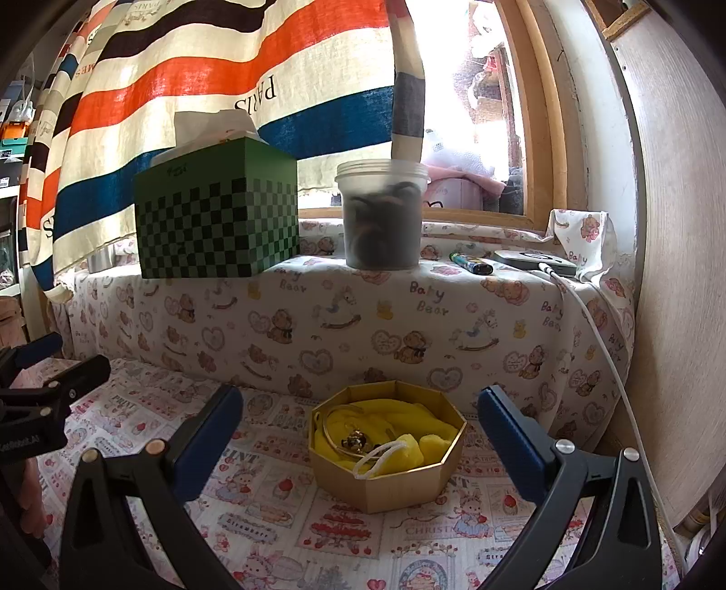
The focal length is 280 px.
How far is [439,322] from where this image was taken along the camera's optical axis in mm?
243

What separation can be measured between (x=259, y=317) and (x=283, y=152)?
7.58 inches

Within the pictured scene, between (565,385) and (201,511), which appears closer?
(201,511)

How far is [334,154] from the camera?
291mm

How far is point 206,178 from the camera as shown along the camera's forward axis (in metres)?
0.214

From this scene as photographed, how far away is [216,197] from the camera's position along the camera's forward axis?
220 millimetres

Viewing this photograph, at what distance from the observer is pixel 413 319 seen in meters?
0.248

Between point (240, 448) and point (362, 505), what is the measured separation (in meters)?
0.124

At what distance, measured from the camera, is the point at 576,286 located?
8.46 inches

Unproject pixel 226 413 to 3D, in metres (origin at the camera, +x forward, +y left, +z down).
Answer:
(0.085, 0.048, 0.038)

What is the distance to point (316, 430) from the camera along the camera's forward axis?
20.4cm

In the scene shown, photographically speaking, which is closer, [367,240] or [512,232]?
[367,240]

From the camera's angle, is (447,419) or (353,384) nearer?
(447,419)

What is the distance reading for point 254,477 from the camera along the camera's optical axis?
7.14 inches

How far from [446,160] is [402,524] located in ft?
1.508

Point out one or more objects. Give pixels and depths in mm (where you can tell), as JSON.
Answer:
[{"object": "lighter", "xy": [472, 263], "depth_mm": 254}, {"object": "wall", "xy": [681, 272]}, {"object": "white cable", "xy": [576, 297]}, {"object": "octagonal gold box", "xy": [395, 486], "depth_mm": 149}, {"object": "lidded plastic tub", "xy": [384, 213], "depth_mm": 246}, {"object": "green checkered tissue box", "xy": [218, 218], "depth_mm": 227}]

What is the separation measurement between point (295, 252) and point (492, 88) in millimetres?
440

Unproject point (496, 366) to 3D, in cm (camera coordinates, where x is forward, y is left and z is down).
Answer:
(24.8, -13.4, 6.0)
